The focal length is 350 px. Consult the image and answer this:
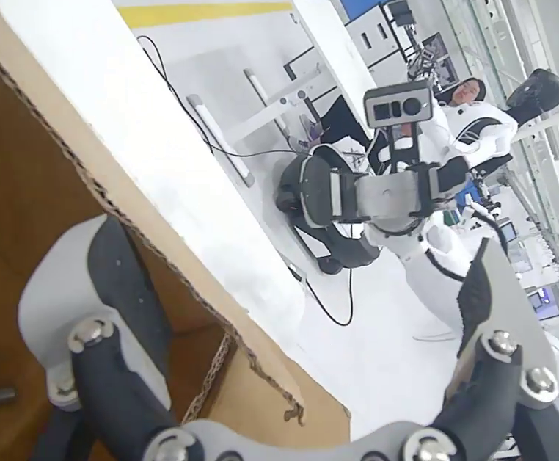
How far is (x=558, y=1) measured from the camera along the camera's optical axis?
496.2 cm

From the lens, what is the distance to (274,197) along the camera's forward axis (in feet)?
6.171

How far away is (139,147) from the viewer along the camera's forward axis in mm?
444

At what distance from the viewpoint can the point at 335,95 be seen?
2787mm

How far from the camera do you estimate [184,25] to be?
1899mm

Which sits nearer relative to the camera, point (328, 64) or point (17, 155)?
point (17, 155)

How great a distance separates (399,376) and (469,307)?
8.357 ft

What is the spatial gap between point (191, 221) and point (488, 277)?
16.48 inches

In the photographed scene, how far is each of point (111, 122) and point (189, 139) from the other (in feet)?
0.424

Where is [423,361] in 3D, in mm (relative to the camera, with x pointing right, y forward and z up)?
(1141, 2716, -1042)

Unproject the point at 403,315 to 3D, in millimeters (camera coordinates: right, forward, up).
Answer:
(987, 2752, -678)

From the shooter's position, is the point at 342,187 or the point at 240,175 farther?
the point at 240,175

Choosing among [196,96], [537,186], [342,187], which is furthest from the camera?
[537,186]

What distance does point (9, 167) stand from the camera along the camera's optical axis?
217 millimetres

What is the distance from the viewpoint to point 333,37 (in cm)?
153.4

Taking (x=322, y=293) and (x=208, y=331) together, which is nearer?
(x=208, y=331)

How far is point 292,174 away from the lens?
1841 mm

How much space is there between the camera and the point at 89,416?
67mm

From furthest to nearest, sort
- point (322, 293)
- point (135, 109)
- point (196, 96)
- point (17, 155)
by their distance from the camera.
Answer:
point (322, 293)
point (196, 96)
point (135, 109)
point (17, 155)

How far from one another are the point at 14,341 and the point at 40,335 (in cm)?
23.7

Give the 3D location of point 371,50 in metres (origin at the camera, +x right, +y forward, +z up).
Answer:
(0.686, 2.535, 1.352)

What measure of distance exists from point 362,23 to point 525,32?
15.431 feet

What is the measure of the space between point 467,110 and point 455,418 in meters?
1.858
